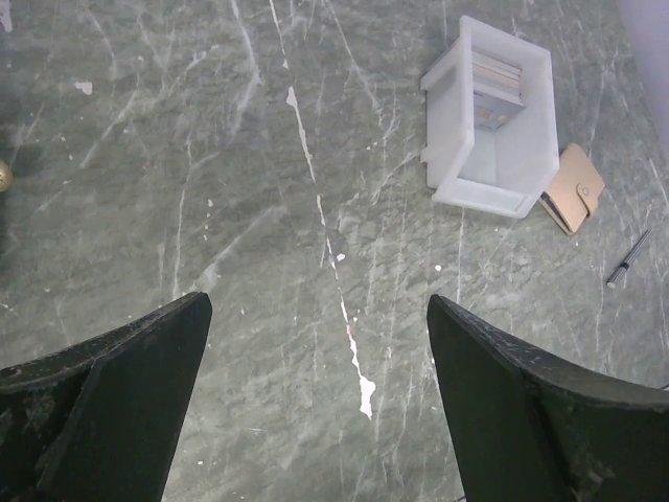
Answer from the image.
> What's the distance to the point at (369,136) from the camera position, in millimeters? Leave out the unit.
430
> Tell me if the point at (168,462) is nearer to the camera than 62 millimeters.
No
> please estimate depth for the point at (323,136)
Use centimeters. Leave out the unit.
40.9
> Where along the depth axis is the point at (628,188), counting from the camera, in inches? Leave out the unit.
23.1
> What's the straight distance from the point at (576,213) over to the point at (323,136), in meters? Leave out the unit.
0.337
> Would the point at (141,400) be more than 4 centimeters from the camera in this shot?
Yes
